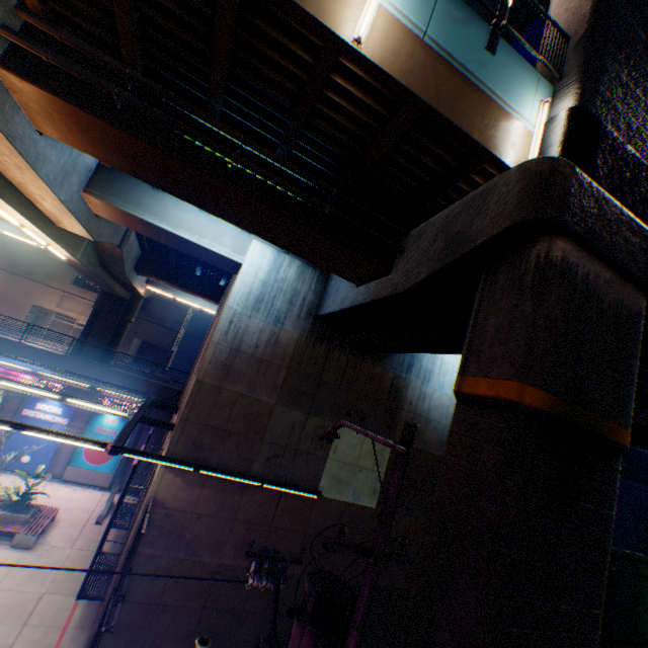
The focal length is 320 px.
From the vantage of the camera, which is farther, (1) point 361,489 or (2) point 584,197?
(1) point 361,489

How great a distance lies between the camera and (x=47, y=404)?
1977 cm

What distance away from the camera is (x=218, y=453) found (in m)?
12.2

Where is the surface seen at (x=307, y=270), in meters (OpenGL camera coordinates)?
(-0.73, 2.33, -14.19)

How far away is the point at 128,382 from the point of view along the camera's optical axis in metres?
21.6

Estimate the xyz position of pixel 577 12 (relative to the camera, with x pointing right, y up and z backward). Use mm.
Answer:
(5822, 7147, -7438)

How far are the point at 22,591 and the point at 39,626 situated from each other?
1.85 meters

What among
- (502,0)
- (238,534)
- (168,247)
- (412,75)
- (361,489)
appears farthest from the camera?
(168,247)

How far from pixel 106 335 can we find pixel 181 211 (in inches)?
880

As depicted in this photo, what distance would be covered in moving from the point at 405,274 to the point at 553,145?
3.93 m

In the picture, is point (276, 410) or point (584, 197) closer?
point (584, 197)

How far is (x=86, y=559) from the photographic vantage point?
14.2 meters

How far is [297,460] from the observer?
13.4m

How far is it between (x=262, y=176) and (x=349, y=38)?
3340 millimetres

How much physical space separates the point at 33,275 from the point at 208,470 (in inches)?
1595

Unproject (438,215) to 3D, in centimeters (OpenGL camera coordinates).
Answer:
(292, 276, -822)

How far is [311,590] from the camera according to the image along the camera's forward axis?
4945 millimetres

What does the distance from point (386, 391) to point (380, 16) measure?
12979 millimetres

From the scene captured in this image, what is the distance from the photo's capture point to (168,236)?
12.9 metres

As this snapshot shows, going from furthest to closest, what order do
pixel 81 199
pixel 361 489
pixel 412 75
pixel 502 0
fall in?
pixel 361 489 → pixel 81 199 → pixel 502 0 → pixel 412 75

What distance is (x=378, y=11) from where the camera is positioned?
5.56 m

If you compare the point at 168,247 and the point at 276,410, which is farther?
the point at 168,247

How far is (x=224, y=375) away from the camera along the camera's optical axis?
1255cm
